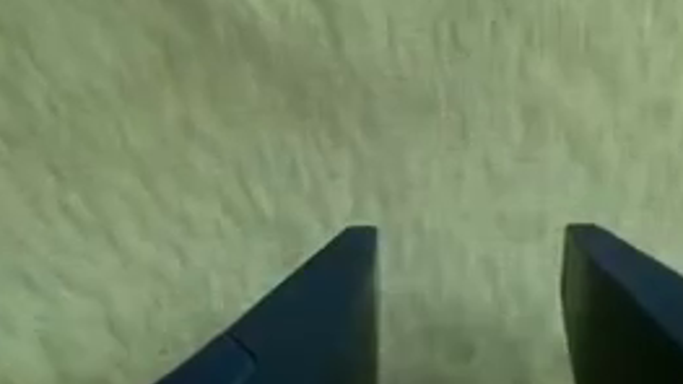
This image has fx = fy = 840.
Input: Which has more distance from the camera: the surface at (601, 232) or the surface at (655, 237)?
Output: surface at (655, 237)
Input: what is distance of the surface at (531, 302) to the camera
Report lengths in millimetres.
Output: 130
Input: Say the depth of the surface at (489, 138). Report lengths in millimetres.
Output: 138
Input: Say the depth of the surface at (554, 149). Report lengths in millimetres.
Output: 136
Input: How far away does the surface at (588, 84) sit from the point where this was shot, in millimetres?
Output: 138
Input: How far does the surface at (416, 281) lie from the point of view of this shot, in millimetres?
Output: 134
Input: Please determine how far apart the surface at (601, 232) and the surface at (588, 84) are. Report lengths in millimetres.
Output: 44
